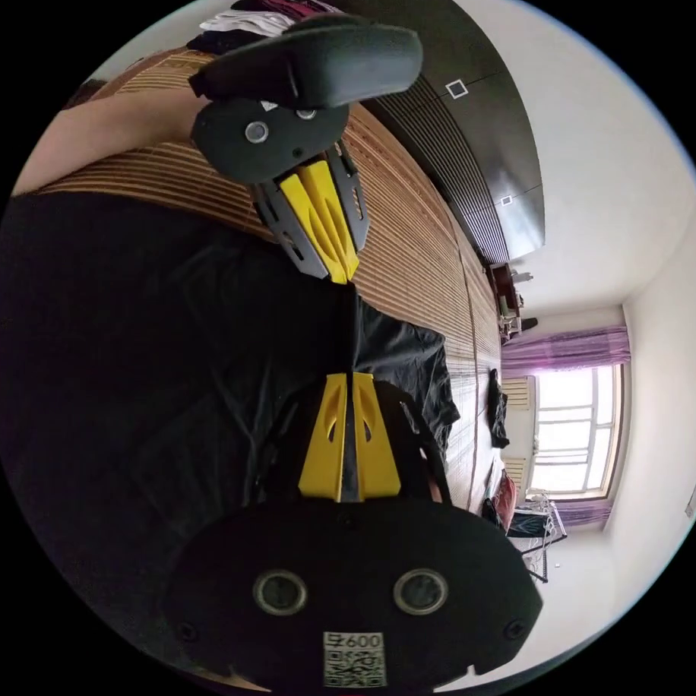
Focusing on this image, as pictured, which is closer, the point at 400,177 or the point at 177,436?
the point at 177,436

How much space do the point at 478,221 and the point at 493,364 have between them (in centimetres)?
138.6

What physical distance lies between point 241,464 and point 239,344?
0.500ft

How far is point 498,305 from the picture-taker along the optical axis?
97.67 inches

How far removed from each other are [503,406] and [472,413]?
3.020ft

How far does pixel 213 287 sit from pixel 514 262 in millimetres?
3761

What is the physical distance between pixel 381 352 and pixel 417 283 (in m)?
0.316

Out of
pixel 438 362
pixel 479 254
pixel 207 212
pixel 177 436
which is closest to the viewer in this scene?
pixel 177 436

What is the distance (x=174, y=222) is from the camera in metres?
0.184

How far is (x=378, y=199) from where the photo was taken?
0.537 m

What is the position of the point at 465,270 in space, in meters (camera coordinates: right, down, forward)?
(0.733, -0.484, 1.174)

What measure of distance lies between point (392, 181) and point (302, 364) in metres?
0.736

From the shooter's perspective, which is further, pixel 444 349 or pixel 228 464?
pixel 444 349

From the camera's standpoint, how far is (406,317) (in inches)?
21.67

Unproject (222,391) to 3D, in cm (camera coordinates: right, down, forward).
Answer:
(-14.7, 5.0, 22.2)

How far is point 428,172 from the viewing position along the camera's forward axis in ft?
3.903

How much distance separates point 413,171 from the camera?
85.9 cm

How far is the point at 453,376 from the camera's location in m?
0.757

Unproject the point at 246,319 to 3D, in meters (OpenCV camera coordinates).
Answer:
(-0.128, -0.036, 0.251)

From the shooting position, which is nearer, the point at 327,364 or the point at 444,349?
the point at 327,364

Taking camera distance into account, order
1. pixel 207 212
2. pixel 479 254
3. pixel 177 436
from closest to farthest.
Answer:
1. pixel 177 436
2. pixel 207 212
3. pixel 479 254

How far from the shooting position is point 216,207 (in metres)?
0.231

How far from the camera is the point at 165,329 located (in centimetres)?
18.0
